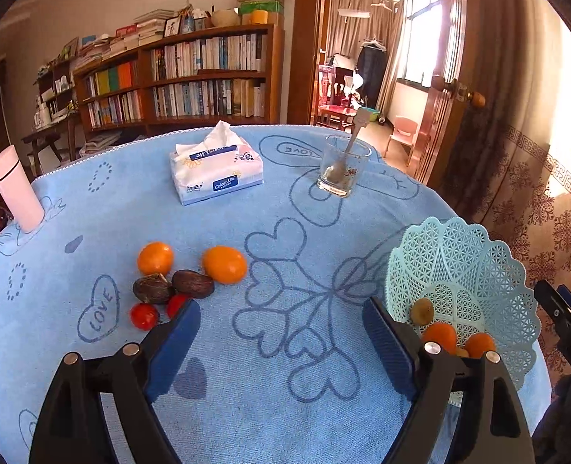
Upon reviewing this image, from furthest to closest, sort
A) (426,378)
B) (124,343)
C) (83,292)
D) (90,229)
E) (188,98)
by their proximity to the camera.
(188,98) > (90,229) > (83,292) > (124,343) > (426,378)

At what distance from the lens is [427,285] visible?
9.18 inches

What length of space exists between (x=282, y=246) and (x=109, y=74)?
186.7 centimetres

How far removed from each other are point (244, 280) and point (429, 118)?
150.1cm

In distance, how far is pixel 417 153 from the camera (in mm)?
1334

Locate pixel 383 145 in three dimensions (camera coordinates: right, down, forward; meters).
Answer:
(1.322, -1.174, 2.853)

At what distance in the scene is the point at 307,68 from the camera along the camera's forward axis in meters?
1.07

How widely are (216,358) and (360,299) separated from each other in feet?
0.49

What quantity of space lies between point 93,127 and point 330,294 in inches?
83.39

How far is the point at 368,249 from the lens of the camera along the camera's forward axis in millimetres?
275

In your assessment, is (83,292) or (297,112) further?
(297,112)

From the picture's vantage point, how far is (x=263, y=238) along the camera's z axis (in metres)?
0.27

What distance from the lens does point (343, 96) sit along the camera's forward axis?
8.752ft

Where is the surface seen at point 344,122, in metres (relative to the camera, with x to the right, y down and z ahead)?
(0.712, -1.304, 2.556)

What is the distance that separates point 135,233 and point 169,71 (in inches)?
51.49

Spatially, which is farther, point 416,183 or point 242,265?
point 416,183

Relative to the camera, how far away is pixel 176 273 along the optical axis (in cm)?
19.6

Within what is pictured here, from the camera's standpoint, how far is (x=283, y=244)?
10.52 inches

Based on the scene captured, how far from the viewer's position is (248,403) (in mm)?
148

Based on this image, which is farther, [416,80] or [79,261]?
[416,80]

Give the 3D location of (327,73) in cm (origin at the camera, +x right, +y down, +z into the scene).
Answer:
(49.7, -186.7, 230.0)

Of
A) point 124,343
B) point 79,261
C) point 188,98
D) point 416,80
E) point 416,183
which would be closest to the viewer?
point 124,343

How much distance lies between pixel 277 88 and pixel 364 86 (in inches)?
139.89
